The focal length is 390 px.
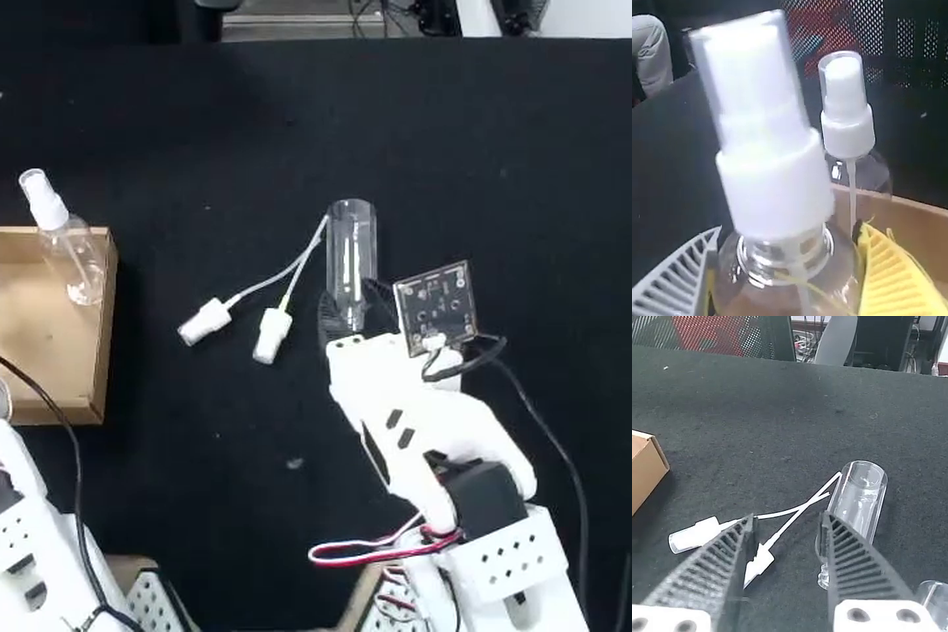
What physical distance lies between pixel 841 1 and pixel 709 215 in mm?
297

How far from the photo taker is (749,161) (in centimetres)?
8.5

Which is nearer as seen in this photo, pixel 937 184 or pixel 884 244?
pixel 884 244

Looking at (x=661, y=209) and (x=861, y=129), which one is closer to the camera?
(x=861, y=129)

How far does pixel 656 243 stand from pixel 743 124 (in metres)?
0.252

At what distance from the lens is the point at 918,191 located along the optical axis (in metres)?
0.315

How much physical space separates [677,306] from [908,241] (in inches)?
6.65

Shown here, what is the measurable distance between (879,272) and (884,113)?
34.6cm

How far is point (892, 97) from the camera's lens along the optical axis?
0.458 metres

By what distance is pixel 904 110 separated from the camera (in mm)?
429

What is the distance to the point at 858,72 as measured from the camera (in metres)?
0.150

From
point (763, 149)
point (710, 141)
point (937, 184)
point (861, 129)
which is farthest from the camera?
point (710, 141)

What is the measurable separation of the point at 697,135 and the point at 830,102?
30.6 centimetres

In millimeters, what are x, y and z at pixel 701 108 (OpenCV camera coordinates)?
(-113, -63, 497)

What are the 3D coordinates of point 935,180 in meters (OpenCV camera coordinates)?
(0.120, 0.019, 0.326)

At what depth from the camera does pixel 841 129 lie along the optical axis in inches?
6.39

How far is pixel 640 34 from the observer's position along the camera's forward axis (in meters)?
1.535

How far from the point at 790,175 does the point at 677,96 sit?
48.5cm

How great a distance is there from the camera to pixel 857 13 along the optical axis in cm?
46.0

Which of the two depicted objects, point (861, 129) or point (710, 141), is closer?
point (861, 129)

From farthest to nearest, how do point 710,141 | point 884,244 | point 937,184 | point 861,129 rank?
point 710,141 > point 937,184 > point 861,129 > point 884,244

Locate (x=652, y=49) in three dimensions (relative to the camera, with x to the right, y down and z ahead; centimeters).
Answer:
(-56.0, -44.1, 158.7)

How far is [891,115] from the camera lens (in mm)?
425
